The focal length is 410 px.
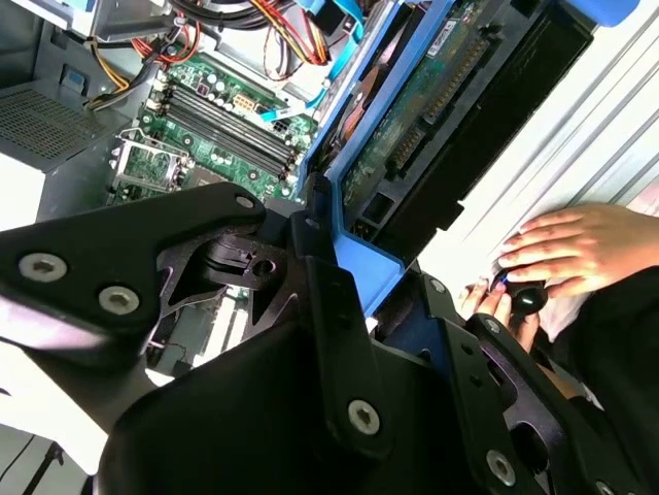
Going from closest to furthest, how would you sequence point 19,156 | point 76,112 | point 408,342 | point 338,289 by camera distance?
point 338,289 → point 408,342 → point 19,156 → point 76,112

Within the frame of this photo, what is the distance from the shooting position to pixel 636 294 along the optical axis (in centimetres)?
63.2

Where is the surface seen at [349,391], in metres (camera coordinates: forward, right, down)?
(0.069, 0.004, 0.025)

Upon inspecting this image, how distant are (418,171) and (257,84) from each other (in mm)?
321

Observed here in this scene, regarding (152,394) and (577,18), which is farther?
(577,18)

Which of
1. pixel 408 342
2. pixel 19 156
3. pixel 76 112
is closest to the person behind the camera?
pixel 408 342

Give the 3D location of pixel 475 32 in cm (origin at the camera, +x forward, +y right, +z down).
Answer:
(10.6, 3.9, -5.6)

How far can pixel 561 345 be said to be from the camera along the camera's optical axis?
33.80 inches

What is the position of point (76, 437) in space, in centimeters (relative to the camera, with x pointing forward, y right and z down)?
(6.5, -4.0, 3.1)

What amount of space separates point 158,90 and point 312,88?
0.15 m

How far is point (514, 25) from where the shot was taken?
10.2 centimetres

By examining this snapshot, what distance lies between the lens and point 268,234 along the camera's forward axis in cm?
11.2

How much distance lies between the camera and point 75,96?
0.40 meters

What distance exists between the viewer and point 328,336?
77 millimetres

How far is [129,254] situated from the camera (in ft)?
0.25

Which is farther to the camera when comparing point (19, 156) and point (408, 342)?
point (19, 156)

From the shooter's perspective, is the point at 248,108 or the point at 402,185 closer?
the point at 402,185

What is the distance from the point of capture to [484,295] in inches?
20.37

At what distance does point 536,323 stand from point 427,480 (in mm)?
510

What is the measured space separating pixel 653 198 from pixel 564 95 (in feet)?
0.58

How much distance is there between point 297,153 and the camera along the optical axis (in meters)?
0.42

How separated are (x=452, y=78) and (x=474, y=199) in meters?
0.39

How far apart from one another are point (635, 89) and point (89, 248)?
0.51 metres
